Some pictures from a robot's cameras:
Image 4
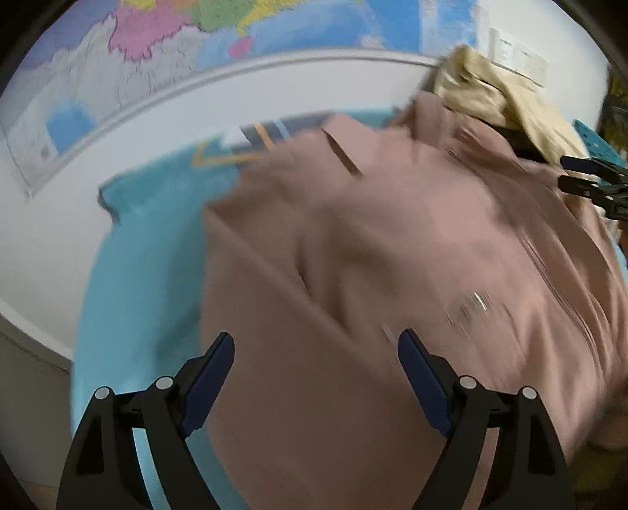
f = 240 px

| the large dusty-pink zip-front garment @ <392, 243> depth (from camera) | 9 inches |
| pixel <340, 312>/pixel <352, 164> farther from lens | Pixel <352, 164> |
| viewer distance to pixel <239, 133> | 13 inches |
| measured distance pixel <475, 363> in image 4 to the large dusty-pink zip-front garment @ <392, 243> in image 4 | 5 inches |
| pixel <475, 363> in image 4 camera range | 6 inches |
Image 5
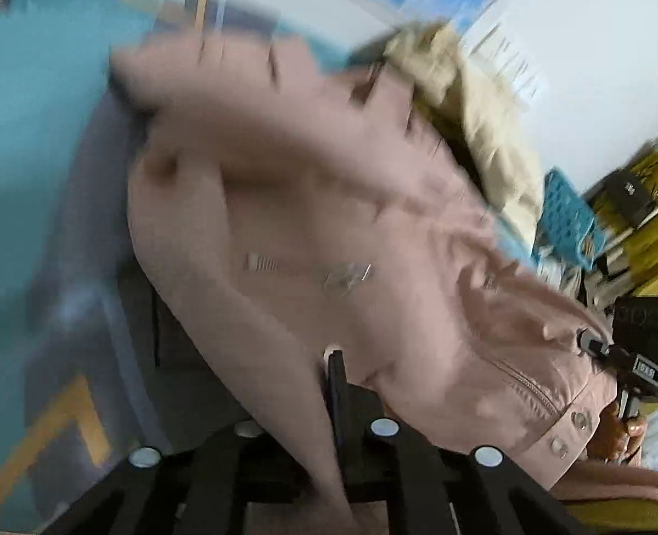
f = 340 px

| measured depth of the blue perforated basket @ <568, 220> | 32 inches |
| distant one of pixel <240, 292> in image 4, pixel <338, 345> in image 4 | Pixel <240, 292> in image 4 |
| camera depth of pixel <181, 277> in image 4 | 9 inches |
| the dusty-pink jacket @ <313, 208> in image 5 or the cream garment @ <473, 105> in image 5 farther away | The cream garment |
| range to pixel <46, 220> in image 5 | 5 inches |
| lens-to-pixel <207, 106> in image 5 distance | 7 inches |
